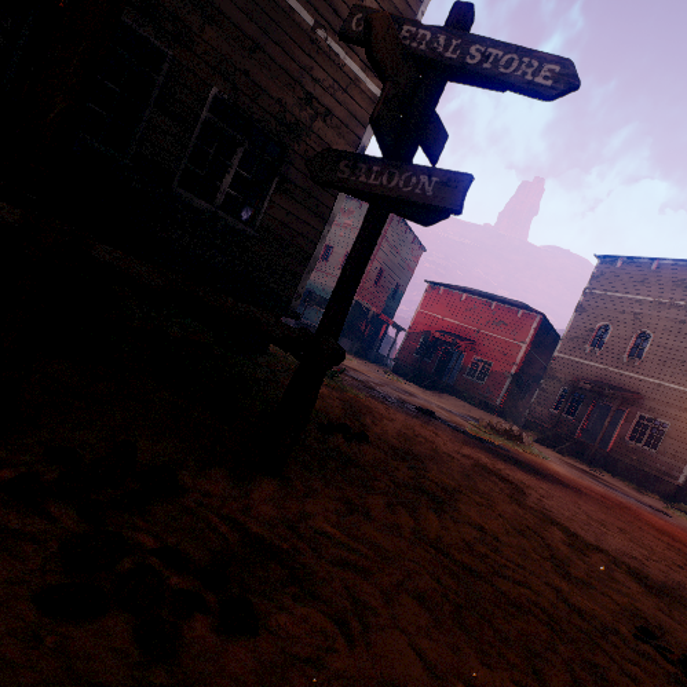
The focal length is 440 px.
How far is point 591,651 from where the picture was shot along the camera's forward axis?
228 cm

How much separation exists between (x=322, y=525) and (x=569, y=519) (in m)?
4.71

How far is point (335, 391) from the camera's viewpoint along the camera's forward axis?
8.00 metres

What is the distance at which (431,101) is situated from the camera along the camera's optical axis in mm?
3132

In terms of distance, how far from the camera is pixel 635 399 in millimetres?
22249

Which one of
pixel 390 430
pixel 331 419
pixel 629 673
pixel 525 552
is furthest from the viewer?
pixel 390 430

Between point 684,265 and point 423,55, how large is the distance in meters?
25.5

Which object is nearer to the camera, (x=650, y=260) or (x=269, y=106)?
(x=269, y=106)

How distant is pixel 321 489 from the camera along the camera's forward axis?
111 inches

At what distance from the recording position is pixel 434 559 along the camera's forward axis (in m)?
2.56

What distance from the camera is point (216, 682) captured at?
3.59 feet

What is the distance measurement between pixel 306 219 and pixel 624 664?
6763 millimetres

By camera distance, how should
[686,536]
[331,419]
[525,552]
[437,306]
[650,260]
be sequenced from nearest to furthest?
[525,552] → [331,419] → [686,536] → [650,260] → [437,306]

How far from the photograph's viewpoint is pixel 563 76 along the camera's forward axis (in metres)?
2.86

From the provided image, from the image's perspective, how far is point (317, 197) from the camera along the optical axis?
7.54m

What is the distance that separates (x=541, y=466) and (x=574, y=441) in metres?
11.3

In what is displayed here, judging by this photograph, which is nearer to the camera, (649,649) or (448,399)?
(649,649)

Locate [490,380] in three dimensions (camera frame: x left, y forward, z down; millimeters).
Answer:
(-9250, 28286, 2413)

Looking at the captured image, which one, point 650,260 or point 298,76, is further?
point 650,260

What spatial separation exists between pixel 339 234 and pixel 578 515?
3072 cm

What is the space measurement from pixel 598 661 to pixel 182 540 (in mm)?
2115

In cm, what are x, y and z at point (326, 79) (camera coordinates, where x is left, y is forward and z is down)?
(28, 706, -415)

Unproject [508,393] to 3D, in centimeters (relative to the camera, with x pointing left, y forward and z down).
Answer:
(-1041, 2840, 321)
